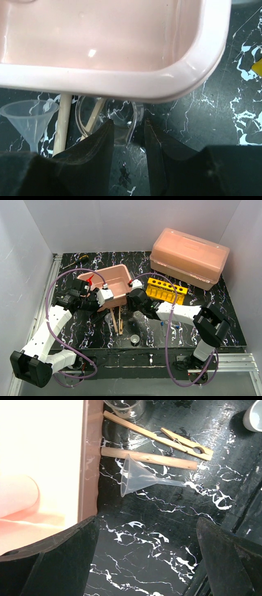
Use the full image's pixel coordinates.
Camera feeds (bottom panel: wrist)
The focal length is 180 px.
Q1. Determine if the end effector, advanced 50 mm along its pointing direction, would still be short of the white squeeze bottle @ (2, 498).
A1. Yes

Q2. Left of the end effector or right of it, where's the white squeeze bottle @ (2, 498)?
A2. Left

